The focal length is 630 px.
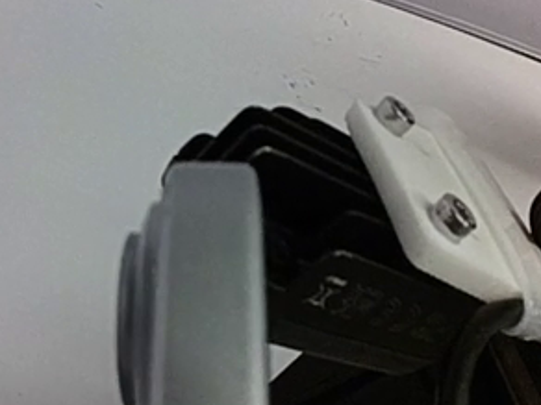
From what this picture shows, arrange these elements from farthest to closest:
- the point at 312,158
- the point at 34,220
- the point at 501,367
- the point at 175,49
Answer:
the point at 175,49 → the point at 34,220 → the point at 501,367 → the point at 312,158

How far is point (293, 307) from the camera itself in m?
0.081

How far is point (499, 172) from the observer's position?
484mm

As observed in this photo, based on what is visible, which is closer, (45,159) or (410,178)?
(410,178)

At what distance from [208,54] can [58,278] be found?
9.20 inches

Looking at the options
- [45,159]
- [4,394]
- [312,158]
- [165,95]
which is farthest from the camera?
[165,95]

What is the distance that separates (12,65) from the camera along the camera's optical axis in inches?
19.40

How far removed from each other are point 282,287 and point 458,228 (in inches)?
0.93

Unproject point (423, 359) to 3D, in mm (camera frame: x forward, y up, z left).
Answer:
(93, -24, -24)

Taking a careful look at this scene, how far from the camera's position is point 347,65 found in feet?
1.740

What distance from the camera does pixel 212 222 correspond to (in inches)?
2.85

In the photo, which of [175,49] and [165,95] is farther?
[175,49]

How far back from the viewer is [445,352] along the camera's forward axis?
9.1 centimetres

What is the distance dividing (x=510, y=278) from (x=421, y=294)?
13 mm

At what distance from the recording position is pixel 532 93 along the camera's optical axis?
0.539m

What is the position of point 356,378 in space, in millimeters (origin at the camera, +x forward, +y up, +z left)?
(145, -42, -21)

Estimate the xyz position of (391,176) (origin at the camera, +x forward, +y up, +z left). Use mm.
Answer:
(80, 3, -16)

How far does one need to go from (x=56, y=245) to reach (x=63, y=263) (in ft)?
0.053

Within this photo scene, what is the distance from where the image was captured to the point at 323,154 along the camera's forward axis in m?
0.080

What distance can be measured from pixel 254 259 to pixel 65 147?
412mm

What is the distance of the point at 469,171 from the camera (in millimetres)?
92

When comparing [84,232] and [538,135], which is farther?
[538,135]
